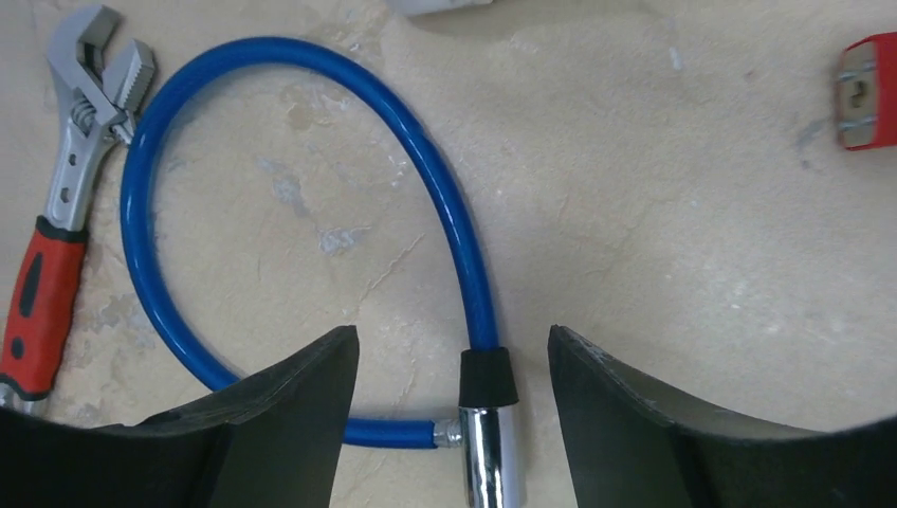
How far apart are the jaw tips and the red-handled wrench?
24 centimetres
Under 8 centimetres from my fingertips to the small red padlock?
No
